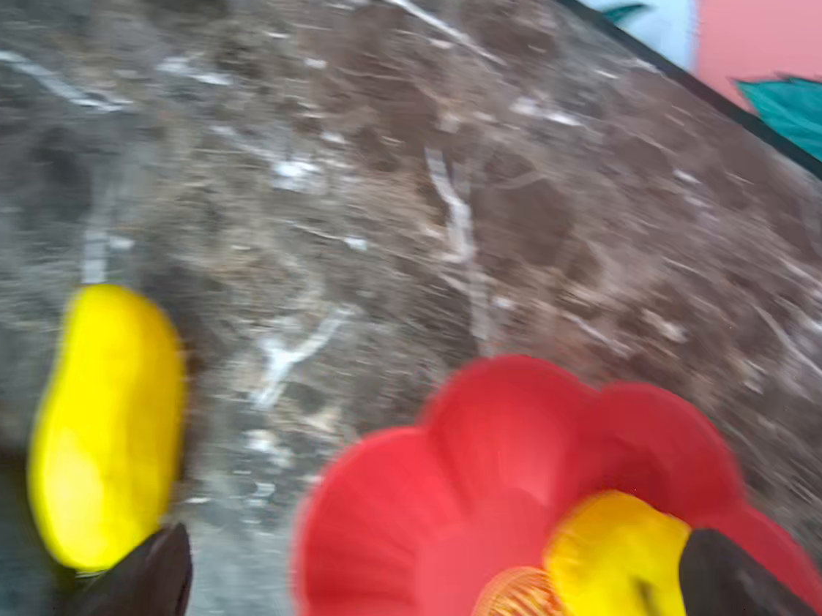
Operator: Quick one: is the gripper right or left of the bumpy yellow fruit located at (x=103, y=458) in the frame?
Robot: right
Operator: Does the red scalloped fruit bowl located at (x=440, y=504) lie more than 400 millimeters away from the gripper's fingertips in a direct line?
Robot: No.
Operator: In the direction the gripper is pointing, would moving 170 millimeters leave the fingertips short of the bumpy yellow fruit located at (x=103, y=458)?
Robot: No.
